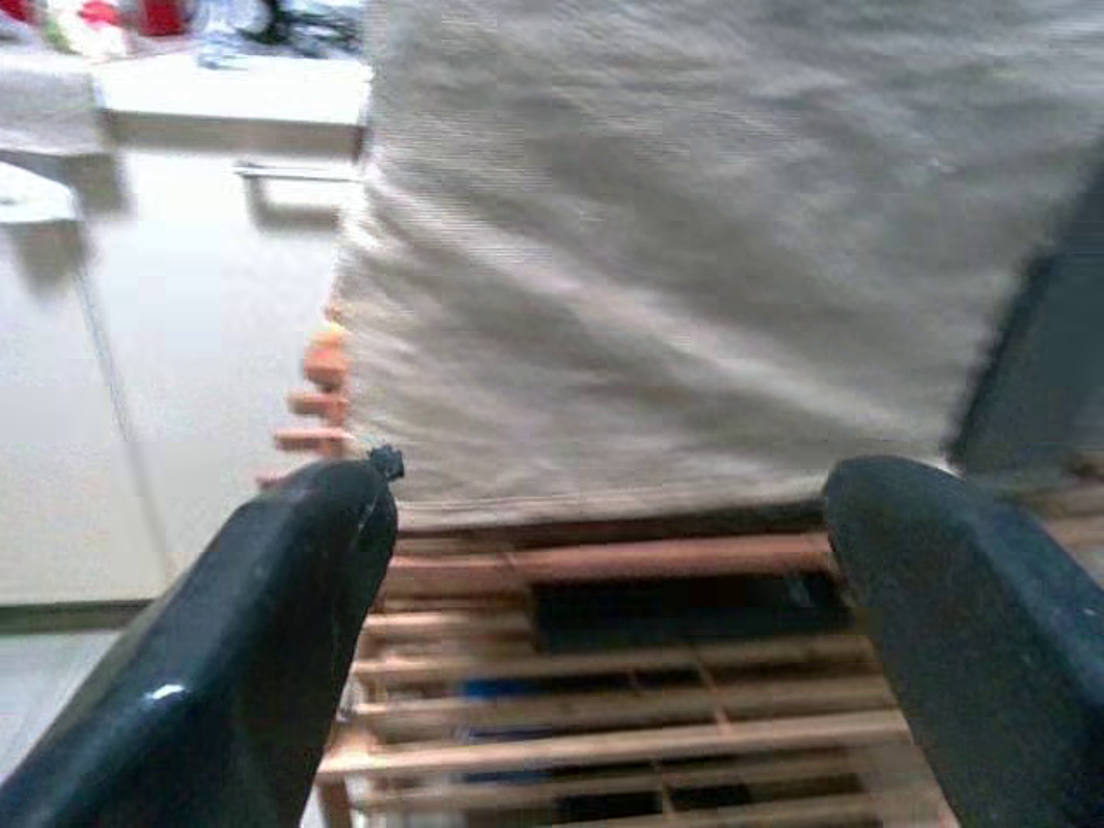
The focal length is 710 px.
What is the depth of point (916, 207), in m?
0.288
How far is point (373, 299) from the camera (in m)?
0.291
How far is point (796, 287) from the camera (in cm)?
29.7
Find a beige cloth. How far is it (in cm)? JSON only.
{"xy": [680, 257], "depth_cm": 28.6}
